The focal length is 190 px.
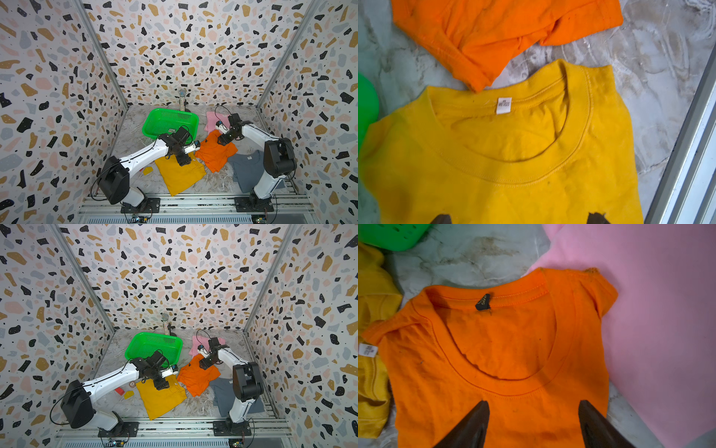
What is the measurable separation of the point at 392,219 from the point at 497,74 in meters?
0.152

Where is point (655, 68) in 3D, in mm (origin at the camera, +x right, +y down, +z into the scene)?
(128, -44, 215)

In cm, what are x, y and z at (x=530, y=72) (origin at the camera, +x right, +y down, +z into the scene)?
(-0.8, -3.8, 19.5)

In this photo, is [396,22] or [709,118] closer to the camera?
[396,22]

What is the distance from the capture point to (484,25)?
163 mm

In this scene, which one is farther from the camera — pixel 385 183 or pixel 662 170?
pixel 662 170

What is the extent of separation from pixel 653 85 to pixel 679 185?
11.1 cm

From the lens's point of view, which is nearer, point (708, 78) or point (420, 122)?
point (420, 122)

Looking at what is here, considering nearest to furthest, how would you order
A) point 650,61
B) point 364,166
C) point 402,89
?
point 364,166 → point 402,89 → point 650,61

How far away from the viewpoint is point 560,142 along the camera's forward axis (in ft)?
0.608

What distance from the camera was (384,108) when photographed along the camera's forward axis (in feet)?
0.573

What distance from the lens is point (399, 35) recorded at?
17.5 centimetres

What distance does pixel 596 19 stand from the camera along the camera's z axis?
0.185m

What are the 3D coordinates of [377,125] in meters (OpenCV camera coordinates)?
(-0.143, 0.012, 0.156)

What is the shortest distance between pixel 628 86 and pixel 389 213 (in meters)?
0.260

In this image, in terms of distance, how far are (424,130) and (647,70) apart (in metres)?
0.235

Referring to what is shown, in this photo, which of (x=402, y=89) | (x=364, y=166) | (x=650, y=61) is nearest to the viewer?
(x=364, y=166)

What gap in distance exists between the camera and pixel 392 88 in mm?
175

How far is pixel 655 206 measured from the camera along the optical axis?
222 millimetres

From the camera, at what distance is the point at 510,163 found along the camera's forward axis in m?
0.181

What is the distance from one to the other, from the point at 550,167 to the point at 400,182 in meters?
0.136

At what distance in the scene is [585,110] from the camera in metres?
0.184

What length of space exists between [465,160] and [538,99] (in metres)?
0.089
